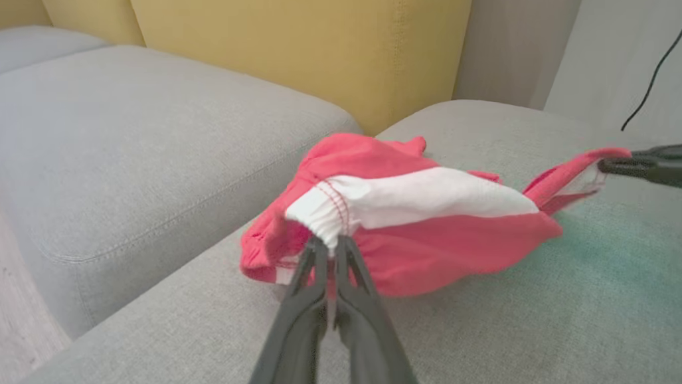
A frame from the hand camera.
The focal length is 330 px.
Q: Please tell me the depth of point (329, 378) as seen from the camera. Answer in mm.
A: 189 mm
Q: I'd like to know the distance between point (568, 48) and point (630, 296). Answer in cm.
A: 90.5 cm
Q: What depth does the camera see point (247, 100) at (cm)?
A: 66.5 cm
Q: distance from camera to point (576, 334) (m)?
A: 0.221 m
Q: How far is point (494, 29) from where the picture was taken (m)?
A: 0.789 m
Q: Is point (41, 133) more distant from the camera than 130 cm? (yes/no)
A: no
